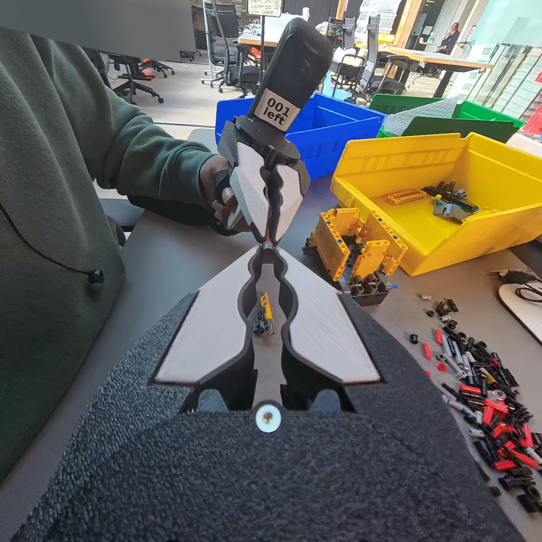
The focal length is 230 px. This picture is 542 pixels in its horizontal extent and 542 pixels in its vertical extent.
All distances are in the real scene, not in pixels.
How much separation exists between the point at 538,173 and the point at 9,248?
2.136ft

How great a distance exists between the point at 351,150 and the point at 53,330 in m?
0.419

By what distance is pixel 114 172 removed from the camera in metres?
0.345

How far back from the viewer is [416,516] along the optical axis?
0.039 meters

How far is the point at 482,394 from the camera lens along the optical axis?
8.07 inches

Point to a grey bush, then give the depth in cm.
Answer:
(267, 244), 14.7 cm

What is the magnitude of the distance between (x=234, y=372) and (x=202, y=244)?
27.4 centimetres

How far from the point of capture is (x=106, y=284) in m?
0.231

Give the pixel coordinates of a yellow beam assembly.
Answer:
(357, 243)

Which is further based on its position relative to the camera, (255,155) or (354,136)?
(354,136)

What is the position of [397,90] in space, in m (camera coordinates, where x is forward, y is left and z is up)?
(2.829, -1.575, 2.242)

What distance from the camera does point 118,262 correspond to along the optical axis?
0.254 meters

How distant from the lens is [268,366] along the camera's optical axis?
8.36 inches

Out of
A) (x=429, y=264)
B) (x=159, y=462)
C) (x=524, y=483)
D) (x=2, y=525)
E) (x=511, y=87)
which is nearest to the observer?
(x=159, y=462)

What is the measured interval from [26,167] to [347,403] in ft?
0.867

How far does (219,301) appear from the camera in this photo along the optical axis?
3.57 inches

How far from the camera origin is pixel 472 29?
13.165 ft

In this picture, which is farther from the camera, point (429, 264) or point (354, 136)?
point (354, 136)

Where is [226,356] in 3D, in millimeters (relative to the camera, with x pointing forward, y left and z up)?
(69, 13, -26)

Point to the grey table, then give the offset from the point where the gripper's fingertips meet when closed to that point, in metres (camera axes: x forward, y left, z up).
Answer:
[175, 278], offset (0.123, 0.115, -0.023)
